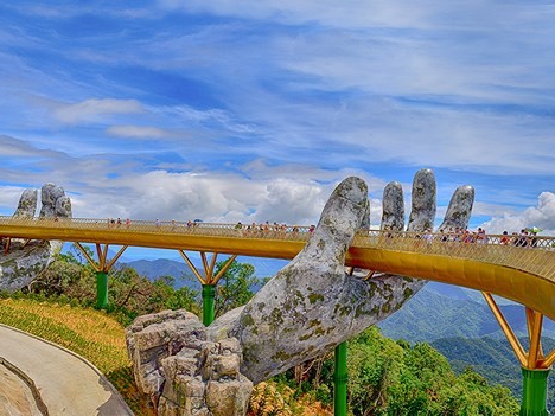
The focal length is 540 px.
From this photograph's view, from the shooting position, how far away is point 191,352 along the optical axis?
20598 mm

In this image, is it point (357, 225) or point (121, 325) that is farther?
point (121, 325)

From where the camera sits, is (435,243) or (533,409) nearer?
(533,409)

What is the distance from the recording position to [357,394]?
3882 cm

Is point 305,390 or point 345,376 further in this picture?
point 305,390

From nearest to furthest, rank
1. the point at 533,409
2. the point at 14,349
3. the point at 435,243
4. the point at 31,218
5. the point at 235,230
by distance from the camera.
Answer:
the point at 533,409 → the point at 435,243 → the point at 14,349 → the point at 235,230 → the point at 31,218

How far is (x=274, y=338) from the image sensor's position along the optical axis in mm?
22134

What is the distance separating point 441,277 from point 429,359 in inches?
1400

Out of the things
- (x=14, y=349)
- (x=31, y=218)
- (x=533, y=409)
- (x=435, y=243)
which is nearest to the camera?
(x=533, y=409)

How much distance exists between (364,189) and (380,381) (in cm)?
1922

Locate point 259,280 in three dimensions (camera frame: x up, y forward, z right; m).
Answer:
(-6.56, 48.78, -1.68)

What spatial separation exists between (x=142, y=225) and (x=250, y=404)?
14.5 metres

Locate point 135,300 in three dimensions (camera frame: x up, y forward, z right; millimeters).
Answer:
(-7890, 45536, -12092)

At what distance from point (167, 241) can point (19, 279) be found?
46.9 feet

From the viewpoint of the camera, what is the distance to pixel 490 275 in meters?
17.1

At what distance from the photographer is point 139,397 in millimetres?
21828

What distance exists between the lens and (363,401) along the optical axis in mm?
39119

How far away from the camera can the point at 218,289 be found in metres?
45.5

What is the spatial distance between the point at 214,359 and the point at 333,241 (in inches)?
292

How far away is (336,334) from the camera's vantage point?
23637 mm

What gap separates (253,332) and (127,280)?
31940 millimetres

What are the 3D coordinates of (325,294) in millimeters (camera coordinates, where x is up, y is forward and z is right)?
(-3670, 22914, 2027)

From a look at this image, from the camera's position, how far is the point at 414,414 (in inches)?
1555
